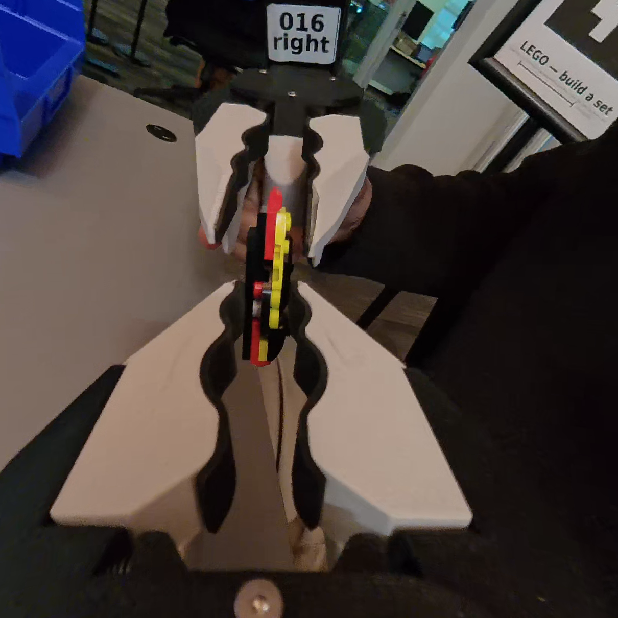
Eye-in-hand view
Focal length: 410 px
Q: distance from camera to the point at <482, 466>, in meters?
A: 0.075 m
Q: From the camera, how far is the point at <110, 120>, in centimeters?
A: 41.0 cm
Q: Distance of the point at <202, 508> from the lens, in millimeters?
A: 67 mm
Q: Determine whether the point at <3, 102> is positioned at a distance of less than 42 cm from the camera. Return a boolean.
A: true
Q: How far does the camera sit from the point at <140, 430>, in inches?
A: 2.9 in
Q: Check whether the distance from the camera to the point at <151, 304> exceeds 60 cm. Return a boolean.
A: false
